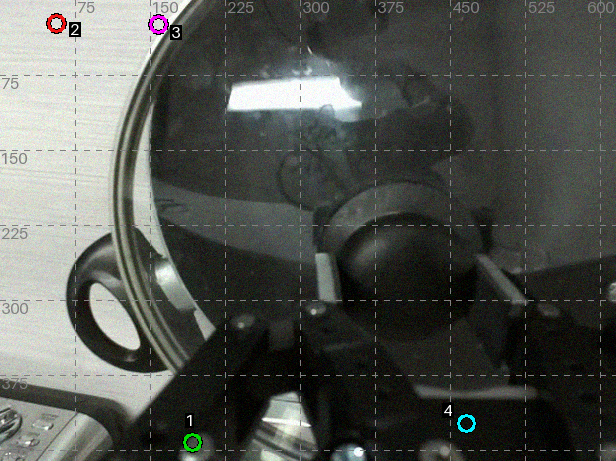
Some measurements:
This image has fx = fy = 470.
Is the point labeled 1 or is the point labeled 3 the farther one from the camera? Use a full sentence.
Out of the point labeled 1 and the point labeled 3, the one further from the camera is the point labeled 3.
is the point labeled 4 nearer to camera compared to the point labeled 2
yes
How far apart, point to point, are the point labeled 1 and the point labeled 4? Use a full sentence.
distance from the point labeled 1 to the point labeled 4 is roughly 5.0 cm
